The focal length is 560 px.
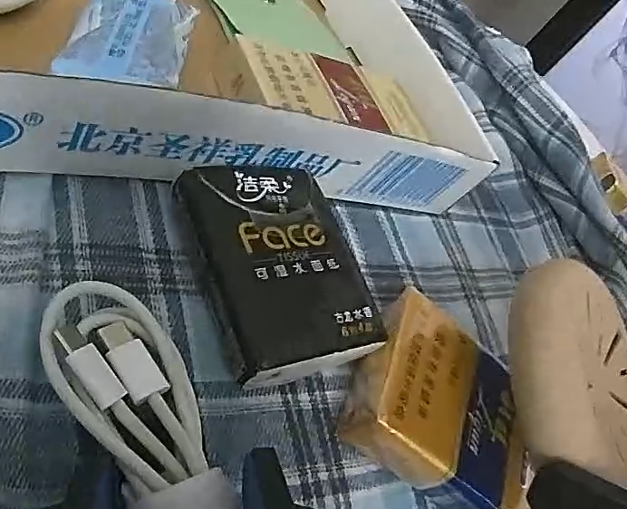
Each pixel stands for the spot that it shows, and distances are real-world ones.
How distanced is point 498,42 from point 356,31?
0.13 meters

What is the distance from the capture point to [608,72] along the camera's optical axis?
1.73m

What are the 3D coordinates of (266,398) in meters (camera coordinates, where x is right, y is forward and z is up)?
(-0.013, 0.154, -0.041)

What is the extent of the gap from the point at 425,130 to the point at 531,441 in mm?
164

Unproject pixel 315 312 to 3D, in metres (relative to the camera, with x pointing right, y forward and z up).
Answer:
(0.001, 0.152, -0.016)

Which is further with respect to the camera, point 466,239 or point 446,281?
point 466,239

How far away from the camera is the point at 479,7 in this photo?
1779mm

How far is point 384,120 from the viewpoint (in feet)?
0.73

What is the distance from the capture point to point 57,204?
14.8cm

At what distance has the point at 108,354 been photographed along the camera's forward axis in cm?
12.0

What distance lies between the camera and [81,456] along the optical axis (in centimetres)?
11.5

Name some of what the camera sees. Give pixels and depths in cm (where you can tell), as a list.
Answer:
- blue tissue pack (128, 31): 15.7 cm
- cardboard box (146, 144): 15.1 cm
- coiled white charging cable (128, 379)
- gold packet (427, 398): 16.1 cm
- black Face tissue pack (277, 271): 15.2 cm

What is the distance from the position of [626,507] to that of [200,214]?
0.447ft

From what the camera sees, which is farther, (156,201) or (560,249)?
(560,249)

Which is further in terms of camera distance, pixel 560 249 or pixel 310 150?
pixel 560 249

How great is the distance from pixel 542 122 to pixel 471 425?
0.23 meters

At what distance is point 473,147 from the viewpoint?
239 mm

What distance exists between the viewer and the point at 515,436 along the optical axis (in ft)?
0.59
